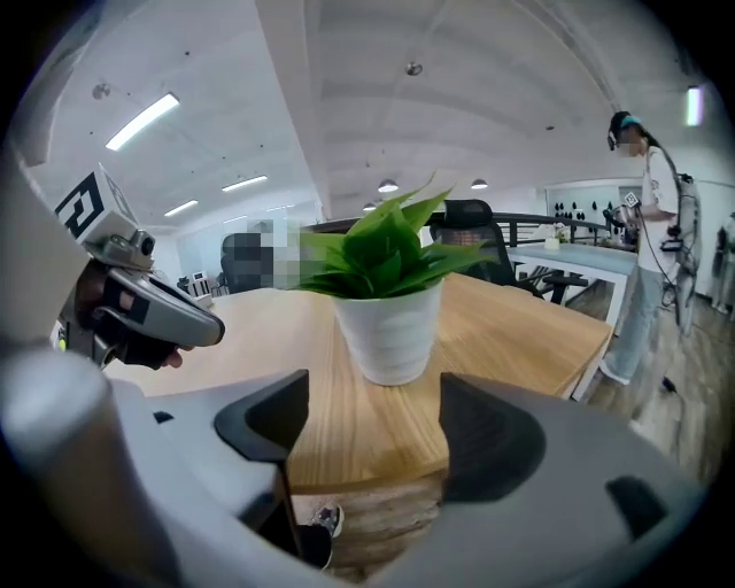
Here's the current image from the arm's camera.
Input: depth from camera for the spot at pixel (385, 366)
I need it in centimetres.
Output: The depth is 15.0 centimetres.
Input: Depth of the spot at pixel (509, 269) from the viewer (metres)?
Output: Around 0.840 metres.
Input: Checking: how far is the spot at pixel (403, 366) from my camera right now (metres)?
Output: I'd say 0.150 metres.
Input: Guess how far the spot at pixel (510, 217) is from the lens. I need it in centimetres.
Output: About 104.7 centimetres.
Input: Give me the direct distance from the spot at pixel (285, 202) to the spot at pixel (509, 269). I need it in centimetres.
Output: Approximately 571.9 centimetres.
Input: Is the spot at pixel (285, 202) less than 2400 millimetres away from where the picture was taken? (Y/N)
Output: N
